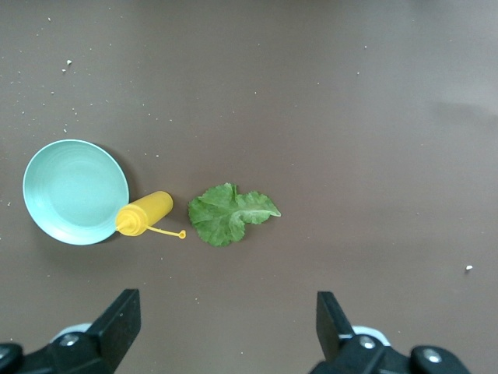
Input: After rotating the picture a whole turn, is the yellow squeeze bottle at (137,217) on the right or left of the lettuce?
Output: left
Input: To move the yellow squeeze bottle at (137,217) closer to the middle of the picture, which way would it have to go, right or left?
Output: right
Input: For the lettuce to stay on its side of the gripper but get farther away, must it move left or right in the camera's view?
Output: left
